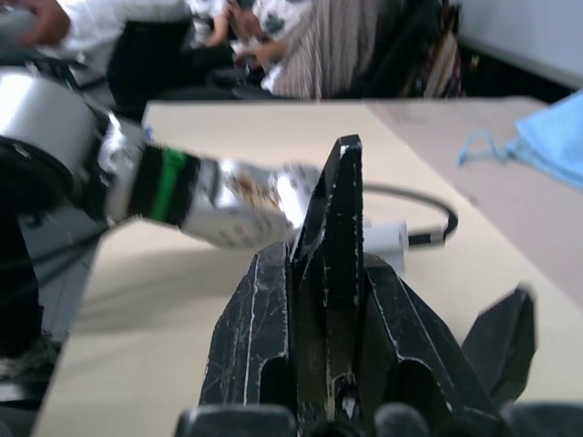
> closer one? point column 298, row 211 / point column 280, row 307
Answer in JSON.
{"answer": "point column 280, row 307"}
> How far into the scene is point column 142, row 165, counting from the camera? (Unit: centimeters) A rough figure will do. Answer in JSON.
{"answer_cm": 22}
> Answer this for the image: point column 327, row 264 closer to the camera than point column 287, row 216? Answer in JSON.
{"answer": true}
